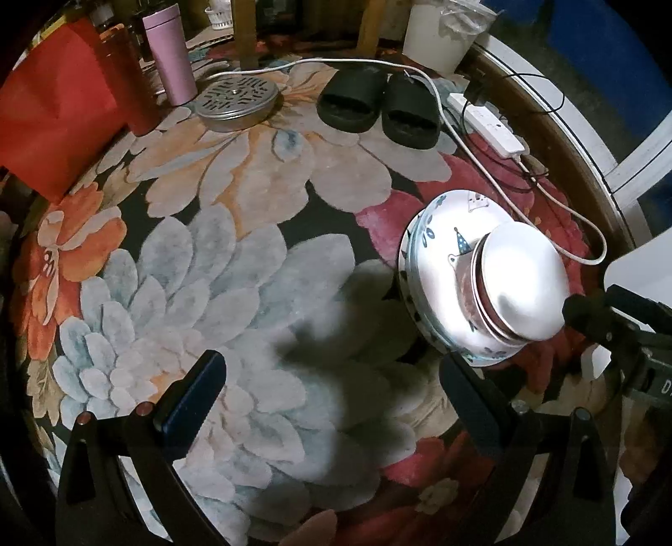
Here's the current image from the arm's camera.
How far from the camera would you say pixel (393, 462) is in cm? Just the number.

21.4

depth of pixel (165, 130)
I need it in cm. Just the number.

32.4

Depth reading at pixel (476, 203) in cm? Just the number.

26.1

Pixel (113, 280) and pixel (479, 284): which of them is farther from the lens?

pixel (113, 280)

i need the depth for pixel (439, 386)
I need it in cm. Just the number.

24.5

how far away is pixel (439, 386) from pixel (393, 462)
I need it in cm. Just the number.

9.6

i need the depth for pixel (268, 318)
I need it in cm. Just the number.

25.2

